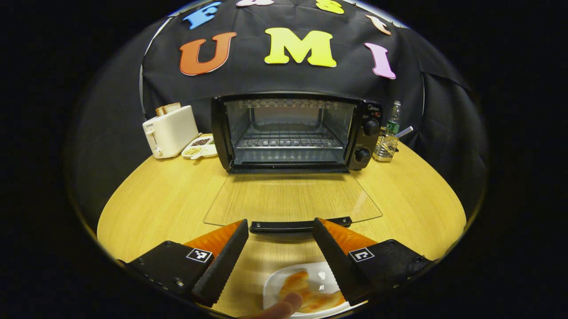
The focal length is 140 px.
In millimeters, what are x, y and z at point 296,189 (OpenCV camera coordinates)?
(27, 58, 263)

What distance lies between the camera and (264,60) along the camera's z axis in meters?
0.450

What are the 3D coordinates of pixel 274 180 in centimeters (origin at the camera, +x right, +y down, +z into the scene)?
(-1.6, 4.1, 28.8)

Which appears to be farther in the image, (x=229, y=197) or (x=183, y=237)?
(x=229, y=197)

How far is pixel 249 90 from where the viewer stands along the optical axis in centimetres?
51.8

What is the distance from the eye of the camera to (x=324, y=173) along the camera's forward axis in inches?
11.55

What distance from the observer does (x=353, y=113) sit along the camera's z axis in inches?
8.62

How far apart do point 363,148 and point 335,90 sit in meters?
0.442

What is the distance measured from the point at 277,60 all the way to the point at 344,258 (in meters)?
0.688

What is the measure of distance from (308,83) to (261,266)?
67.2 cm

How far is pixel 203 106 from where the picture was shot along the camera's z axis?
1.744ft

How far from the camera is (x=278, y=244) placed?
16.5cm

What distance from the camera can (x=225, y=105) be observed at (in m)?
0.210

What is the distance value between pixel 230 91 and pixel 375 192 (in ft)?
2.146

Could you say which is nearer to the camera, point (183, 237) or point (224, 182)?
point (183, 237)

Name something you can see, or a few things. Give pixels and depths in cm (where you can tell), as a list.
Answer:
- door handle (301, 226)
- wooden table (399, 199): 21.4 cm
- oven (293, 133)
- white plate (275, 283)

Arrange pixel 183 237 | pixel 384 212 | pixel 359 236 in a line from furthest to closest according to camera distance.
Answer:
pixel 384 212 → pixel 183 237 → pixel 359 236

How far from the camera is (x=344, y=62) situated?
0.448 meters
